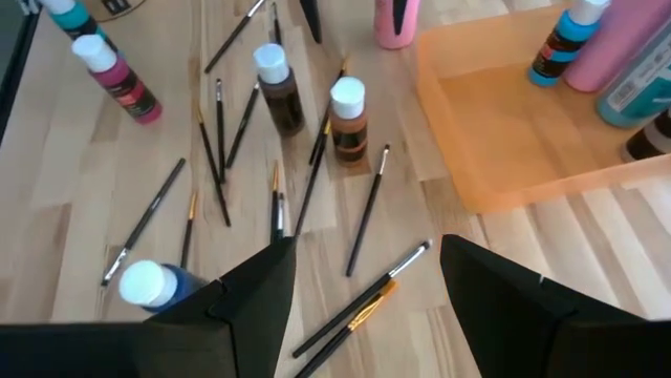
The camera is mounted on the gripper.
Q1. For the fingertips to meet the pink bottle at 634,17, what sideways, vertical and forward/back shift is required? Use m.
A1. Right: 0.242 metres / up: 0.092 metres / forward: 0.230 metres

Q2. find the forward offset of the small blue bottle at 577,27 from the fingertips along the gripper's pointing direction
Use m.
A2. 0.252 metres

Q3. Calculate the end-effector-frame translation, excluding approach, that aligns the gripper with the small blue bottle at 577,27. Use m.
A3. Right: 0.209 metres / up: 0.086 metres

